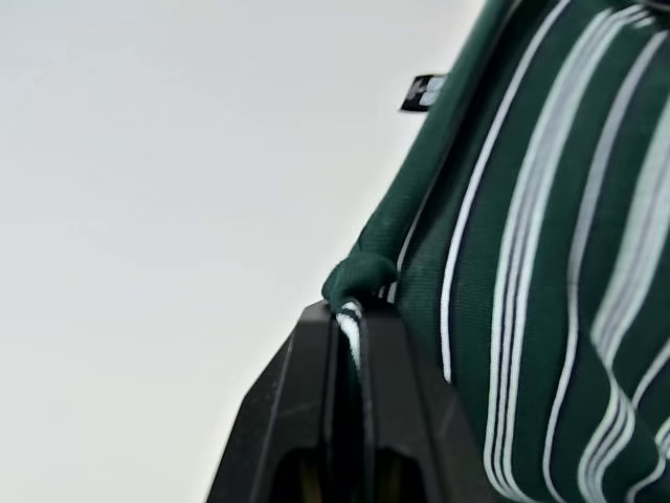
Prompt: How far away does the spot at (432, 250) sit from the point where this was shot? Reply in plain English.
Response: 9.9 cm, roughly.

Prompt: How far is the spot at (496, 253) from where the picture was taken? Reply in plain English.
Response: That's 10.1 cm.

Prompt: Who's closer to the camera, the spot at (275, 391) or the spot at (493, 161)? Reply in plain English.
Response: Looks like the spot at (275, 391).

Prompt: Estimate the camera's range to the spot at (429, 409). Reply in plain English.
Response: 5.8 cm from the camera.

Prompt: The spot at (433, 243) is how far from the camera? Reply in plain English.
Response: Its depth is about 9.9 cm.

Prompt: From the camera, how far is the spot at (481, 310)? Reply in plain English.
Response: Its depth is about 9.8 cm.

